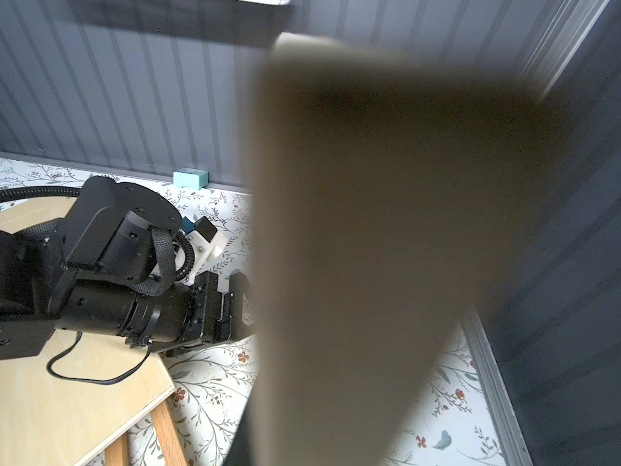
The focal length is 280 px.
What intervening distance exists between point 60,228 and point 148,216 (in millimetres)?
63

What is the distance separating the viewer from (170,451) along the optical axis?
0.288 m

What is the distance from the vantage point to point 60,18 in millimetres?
436

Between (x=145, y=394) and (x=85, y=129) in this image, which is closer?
(x=145, y=394)

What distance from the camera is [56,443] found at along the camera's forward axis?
24.6 cm

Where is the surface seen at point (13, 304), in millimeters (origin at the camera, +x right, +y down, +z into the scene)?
(-179, 40, 152)

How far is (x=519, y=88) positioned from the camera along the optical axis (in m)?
0.471

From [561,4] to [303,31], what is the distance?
0.356 metres

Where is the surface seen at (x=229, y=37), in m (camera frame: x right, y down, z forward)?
(-0.137, -0.307, 0.447)

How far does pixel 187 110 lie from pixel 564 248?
648mm

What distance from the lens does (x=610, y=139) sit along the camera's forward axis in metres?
0.348

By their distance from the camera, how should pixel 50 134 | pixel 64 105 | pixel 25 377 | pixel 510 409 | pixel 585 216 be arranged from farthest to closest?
pixel 50 134
pixel 64 105
pixel 510 409
pixel 585 216
pixel 25 377

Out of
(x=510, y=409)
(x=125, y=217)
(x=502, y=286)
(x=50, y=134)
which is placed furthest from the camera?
(x=50, y=134)

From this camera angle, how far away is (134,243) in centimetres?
19.4

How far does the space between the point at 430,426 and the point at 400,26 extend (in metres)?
0.530

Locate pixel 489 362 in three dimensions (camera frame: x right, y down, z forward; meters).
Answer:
(0.294, 0.199, 0.485)

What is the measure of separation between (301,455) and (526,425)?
47.1cm

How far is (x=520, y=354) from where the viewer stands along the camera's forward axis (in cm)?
44.0

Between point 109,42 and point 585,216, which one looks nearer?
point 585,216

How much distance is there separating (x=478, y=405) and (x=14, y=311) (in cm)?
50.0

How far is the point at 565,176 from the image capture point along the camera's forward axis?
39.8cm

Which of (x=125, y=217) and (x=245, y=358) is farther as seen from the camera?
(x=245, y=358)

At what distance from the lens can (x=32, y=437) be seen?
0.810ft
